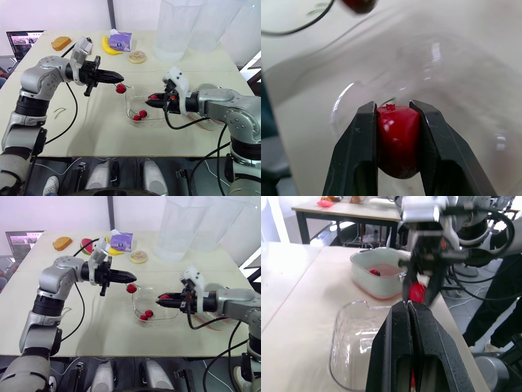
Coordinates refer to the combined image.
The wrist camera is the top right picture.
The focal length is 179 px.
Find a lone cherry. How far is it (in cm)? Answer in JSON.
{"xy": [398, 138], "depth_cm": 6.9}
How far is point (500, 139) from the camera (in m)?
0.185
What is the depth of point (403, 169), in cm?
7.3
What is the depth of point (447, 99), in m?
0.222
